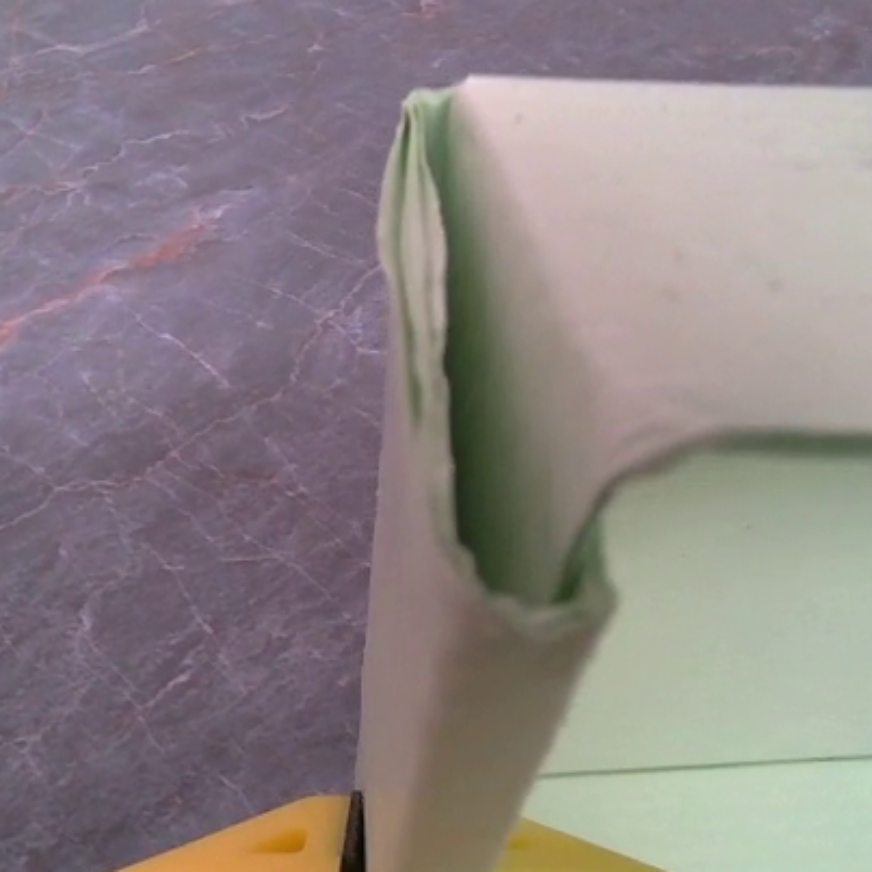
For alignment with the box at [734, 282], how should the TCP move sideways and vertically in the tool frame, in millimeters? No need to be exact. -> Right by 21 mm and up by 62 mm.
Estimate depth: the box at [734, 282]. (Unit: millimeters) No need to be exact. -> 53 mm.
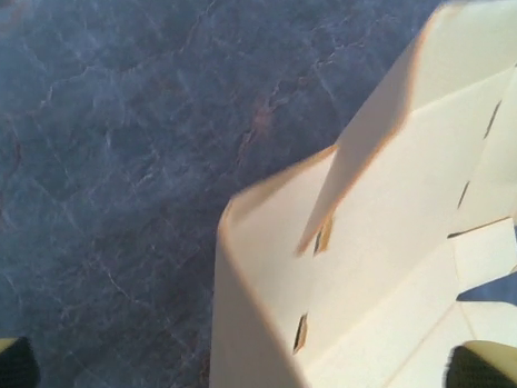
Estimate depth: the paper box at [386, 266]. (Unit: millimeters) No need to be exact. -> 195 mm.
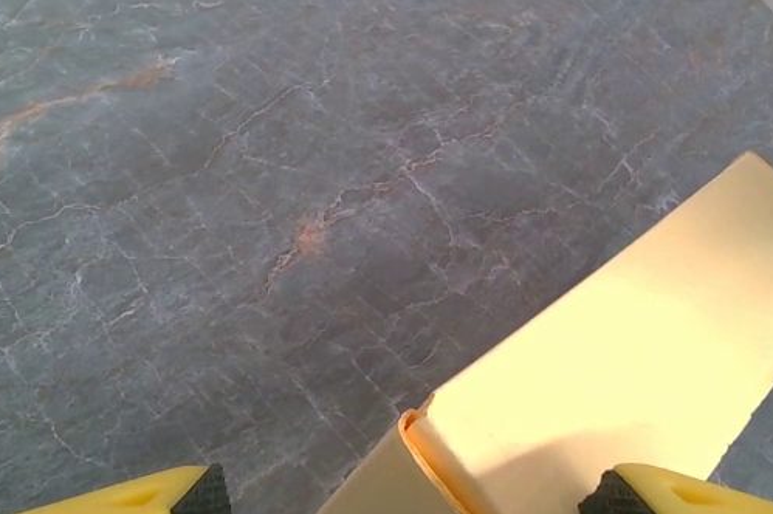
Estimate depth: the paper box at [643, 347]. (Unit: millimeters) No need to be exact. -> 119 mm.
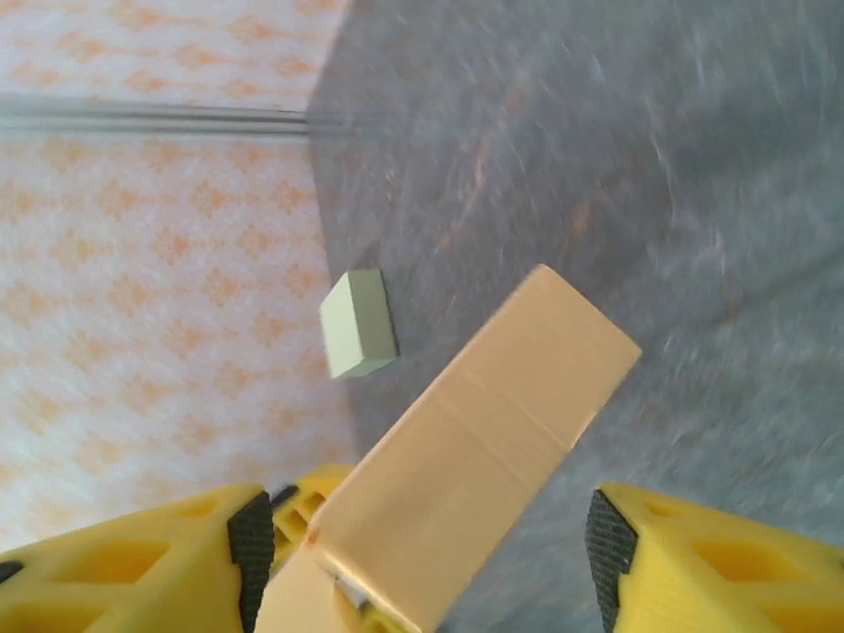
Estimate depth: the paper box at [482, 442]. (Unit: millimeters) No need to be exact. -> 140 mm.
